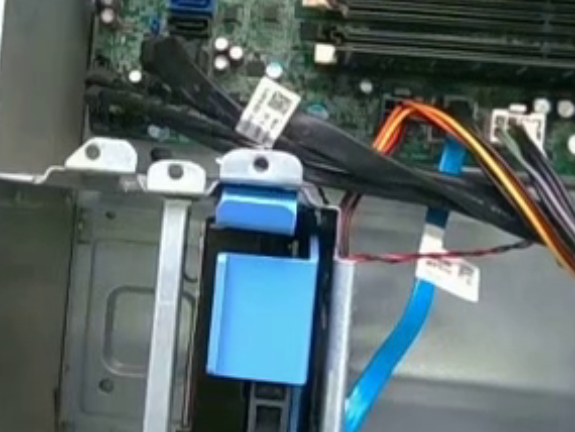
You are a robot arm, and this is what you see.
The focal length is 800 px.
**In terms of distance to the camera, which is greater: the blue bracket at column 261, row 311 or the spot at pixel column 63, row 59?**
spot at pixel column 63, row 59

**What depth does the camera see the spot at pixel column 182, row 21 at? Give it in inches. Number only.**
11.9

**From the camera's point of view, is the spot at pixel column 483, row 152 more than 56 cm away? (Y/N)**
N.

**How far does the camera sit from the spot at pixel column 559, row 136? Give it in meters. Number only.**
0.305

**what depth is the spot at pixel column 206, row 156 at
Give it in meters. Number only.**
0.306

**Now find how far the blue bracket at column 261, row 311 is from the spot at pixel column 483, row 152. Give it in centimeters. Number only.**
12.0

